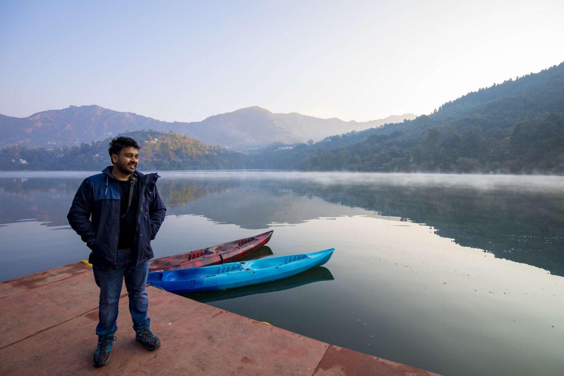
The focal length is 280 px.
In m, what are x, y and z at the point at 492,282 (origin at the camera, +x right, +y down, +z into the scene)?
(6.85, 3.07, 8.98)

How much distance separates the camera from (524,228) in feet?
54.2

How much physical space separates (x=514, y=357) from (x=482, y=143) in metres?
92.7

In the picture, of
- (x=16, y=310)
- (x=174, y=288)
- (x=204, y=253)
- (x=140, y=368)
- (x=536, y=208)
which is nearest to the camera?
(x=140, y=368)

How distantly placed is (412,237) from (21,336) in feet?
49.4

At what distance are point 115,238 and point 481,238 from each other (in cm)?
1668

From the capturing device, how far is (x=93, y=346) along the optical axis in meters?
3.63

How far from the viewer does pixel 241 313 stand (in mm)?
6977

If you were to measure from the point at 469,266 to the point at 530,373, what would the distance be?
5862 millimetres

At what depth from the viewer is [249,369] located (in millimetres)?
3334

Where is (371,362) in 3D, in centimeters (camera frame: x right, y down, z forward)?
(117, 228, 361)

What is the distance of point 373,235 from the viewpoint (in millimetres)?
14867

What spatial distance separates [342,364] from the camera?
11.5ft

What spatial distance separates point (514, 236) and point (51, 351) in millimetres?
18975

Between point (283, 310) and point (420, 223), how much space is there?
46.3 ft

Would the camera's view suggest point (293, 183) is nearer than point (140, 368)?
No

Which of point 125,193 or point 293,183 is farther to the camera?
point 293,183

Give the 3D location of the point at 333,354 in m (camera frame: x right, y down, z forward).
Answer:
(0.69, 2.23, 3.70)

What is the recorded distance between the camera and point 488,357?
5496 mm

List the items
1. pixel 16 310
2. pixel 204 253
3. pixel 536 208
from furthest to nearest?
pixel 536 208 > pixel 204 253 > pixel 16 310

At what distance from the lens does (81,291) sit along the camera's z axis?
536 centimetres

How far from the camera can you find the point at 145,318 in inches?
141

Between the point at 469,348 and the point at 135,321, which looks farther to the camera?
the point at 469,348
